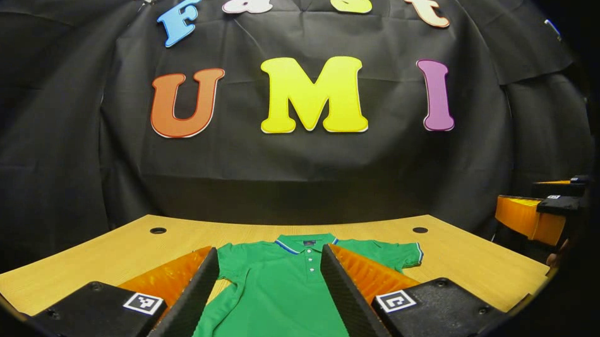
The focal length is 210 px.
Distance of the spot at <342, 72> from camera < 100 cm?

Yes

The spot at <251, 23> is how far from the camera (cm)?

57.6 cm

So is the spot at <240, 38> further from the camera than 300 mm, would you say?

Yes

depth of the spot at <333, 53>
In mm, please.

606 mm

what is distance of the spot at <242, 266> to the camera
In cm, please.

38.9 cm

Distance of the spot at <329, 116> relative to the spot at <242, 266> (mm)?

540 mm

